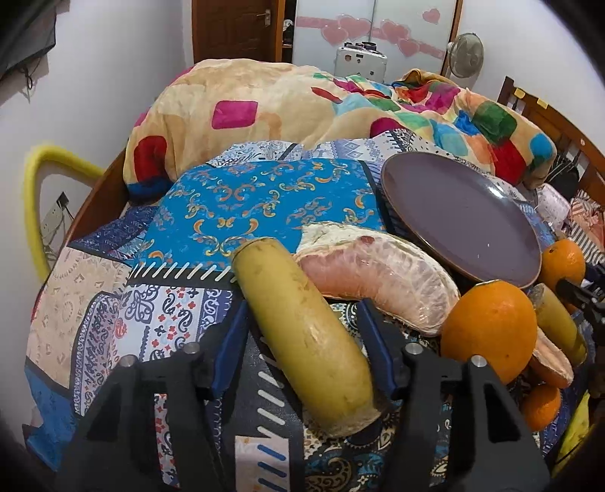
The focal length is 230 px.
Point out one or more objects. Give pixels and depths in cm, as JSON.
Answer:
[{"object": "peeled pomelo segment", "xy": [378, 276], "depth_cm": 13.1}, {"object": "orange", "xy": [487, 333], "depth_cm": 7.6}, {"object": "brown plate", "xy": [461, 220], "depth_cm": 18.5}]

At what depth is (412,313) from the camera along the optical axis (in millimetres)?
122

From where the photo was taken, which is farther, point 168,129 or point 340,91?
point 340,91

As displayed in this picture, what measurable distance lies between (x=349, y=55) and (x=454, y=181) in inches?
60.35

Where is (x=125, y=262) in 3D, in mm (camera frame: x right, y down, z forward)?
(-259, 26, 265)

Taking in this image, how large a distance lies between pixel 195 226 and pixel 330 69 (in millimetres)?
1941

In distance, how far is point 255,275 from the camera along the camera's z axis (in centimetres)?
11.2

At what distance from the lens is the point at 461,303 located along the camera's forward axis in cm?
10.0

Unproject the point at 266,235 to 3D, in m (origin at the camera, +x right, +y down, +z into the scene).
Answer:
(-0.026, -0.006, 0.166)

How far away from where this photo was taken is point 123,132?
3.385 feet

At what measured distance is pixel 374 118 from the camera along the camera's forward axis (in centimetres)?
36.6

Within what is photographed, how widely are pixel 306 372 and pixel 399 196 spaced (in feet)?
0.528

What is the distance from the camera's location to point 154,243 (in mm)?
158

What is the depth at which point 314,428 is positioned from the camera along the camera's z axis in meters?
0.087

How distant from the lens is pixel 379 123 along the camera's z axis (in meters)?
0.363

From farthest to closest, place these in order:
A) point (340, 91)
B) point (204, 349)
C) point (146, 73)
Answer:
point (146, 73), point (340, 91), point (204, 349)

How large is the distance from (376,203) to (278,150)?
21.6 cm

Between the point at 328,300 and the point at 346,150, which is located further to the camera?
the point at 346,150
